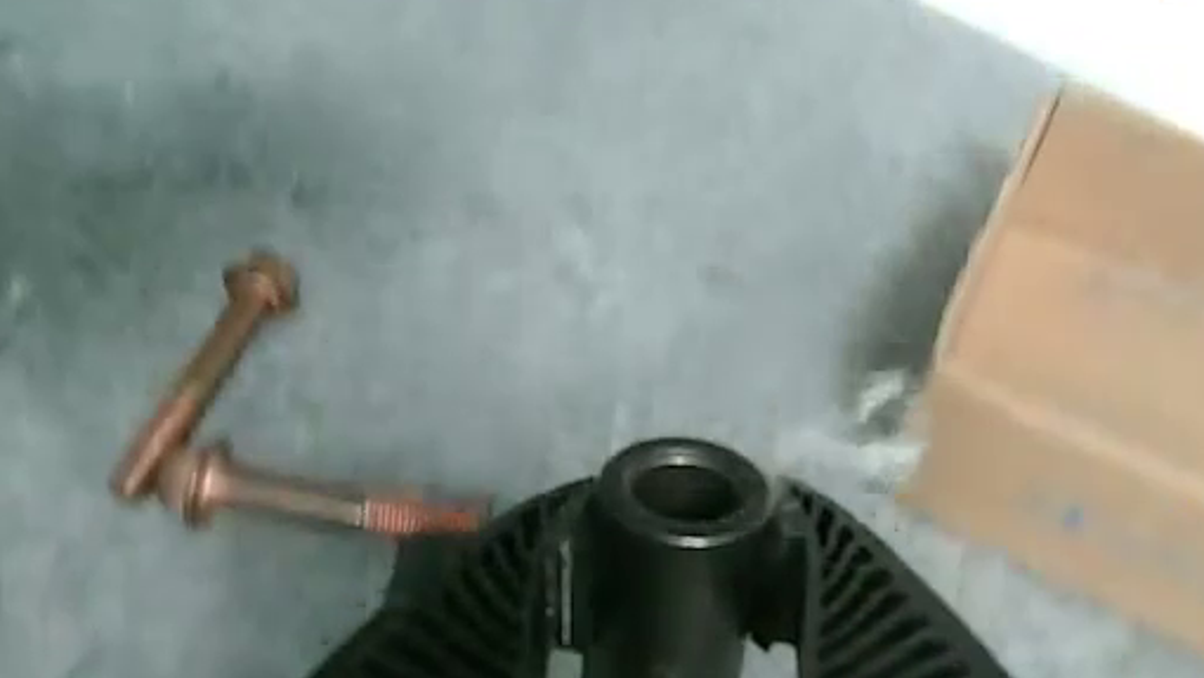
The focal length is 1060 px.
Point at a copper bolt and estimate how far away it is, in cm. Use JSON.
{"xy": [263, 282], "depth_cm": 28.9}
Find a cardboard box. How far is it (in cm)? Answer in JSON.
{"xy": [1169, 305], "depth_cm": 36.7}
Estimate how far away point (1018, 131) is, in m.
0.443
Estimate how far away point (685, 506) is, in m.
0.126
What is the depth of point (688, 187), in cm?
37.2
